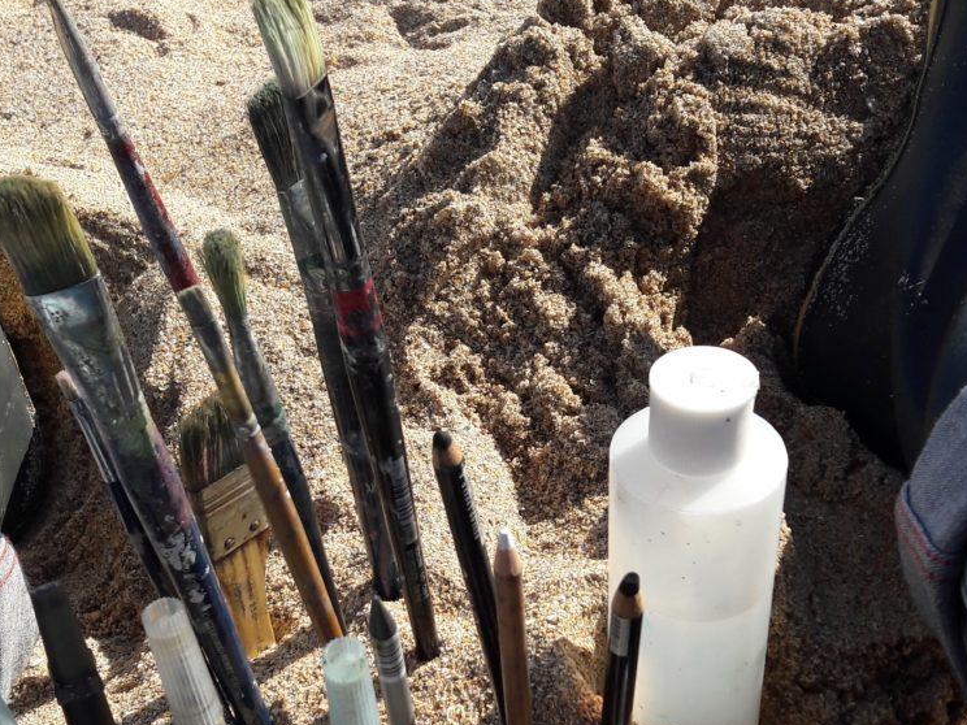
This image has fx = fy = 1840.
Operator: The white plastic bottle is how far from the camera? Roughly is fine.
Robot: 633 mm
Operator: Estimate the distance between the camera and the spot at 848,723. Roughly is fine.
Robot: 740 mm
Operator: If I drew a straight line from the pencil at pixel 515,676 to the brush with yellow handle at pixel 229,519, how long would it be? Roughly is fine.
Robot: 143 mm
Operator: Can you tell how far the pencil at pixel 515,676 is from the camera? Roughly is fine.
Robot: 595 mm
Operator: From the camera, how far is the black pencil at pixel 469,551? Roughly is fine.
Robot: 613 mm
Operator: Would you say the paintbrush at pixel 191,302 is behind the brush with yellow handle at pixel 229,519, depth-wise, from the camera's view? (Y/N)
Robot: N
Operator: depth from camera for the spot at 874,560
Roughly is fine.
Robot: 804 mm
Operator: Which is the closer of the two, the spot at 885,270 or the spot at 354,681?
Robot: the spot at 354,681
